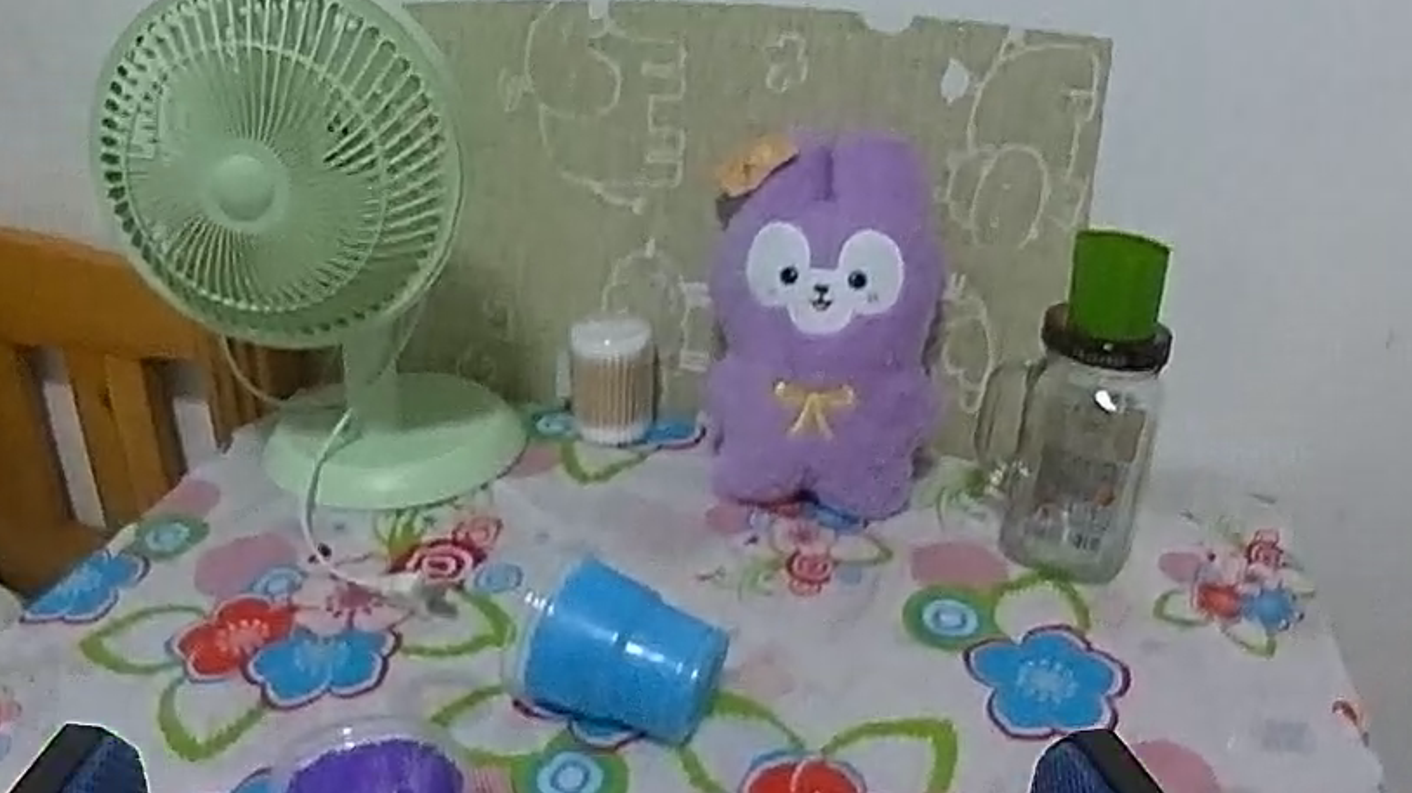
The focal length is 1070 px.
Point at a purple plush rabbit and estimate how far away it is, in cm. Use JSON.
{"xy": [831, 252], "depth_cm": 59.7}
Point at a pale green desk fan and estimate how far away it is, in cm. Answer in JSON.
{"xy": [270, 118], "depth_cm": 50.1}
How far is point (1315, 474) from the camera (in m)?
0.618
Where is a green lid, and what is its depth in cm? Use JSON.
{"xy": [1119, 268], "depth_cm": 48.7}
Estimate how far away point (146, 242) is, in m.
0.557
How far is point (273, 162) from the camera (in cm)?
51.1
